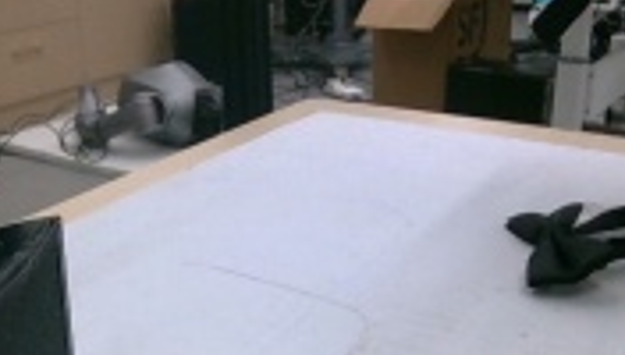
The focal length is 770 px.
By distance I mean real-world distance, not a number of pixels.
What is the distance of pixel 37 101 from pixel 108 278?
283.2 cm

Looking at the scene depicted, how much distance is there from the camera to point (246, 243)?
476mm

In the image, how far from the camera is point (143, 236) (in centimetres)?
48.9

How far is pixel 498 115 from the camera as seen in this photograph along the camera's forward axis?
2.307m

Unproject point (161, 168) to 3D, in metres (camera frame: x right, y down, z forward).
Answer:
(-0.132, -0.007, 0.668)

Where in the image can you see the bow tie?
[569, 236]

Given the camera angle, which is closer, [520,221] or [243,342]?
[243,342]

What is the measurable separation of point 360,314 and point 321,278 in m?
0.044

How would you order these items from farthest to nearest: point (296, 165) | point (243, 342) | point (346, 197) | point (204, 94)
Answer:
point (204, 94) → point (296, 165) → point (346, 197) → point (243, 342)

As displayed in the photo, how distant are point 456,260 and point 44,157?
2399 millimetres

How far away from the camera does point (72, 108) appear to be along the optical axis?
3.155 meters

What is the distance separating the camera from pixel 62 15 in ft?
10.199

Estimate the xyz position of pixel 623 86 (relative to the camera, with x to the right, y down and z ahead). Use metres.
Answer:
(0.945, -0.273, 2.417)

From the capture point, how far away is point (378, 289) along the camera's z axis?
417 millimetres

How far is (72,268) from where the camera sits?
17.64 inches

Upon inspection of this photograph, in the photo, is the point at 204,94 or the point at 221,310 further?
the point at 204,94

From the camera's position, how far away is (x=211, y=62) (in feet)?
10.984

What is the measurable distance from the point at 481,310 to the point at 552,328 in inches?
1.40
